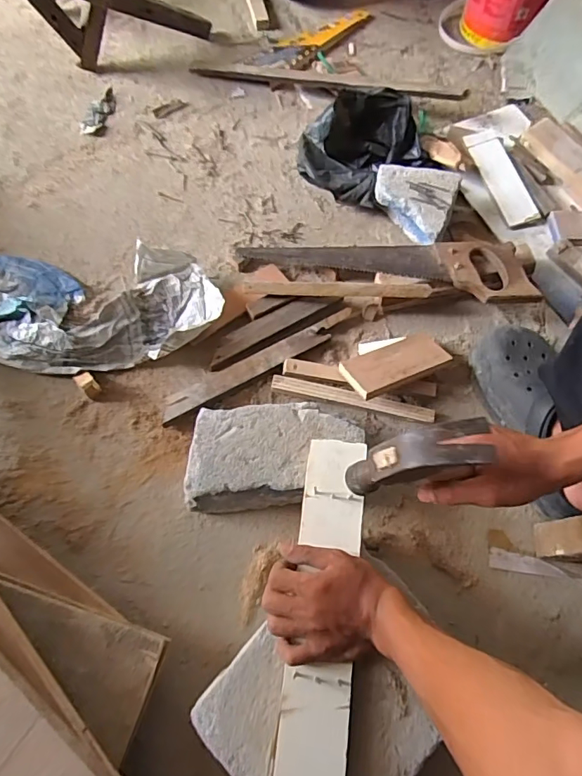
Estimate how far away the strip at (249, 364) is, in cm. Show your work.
Edge pixels: (167, 426), (333, 301)
Actual size ≈ 28.7 cm
Size in the image = √((333 - 167)² + (426 - 301)²) = 208 px
Focal length ≈ 490 px
Depth = focal length × actual size / size in the image = 490 × 28.7 / 208 = 67.6 cm
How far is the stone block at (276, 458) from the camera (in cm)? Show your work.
Edge pixels: (188, 455), (364, 441)
Actual size ≈ 22.0 cm
Size in the image = √((364 - 188)² + (455 - 441)²) = 177 px
Depth = focal length × actual size / size in the image = 490 × 22.0 / 177 = 60.9 cm
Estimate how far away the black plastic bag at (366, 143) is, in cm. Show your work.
Edge pixels: (296, 165), (435, 165)
Actual size ≈ 22.5 cm
Size in the image = 435 - 296 = 139 px
Depth = focal length × actual size / size in the image = 490 × 22.5 / 139 = 79.3 cm
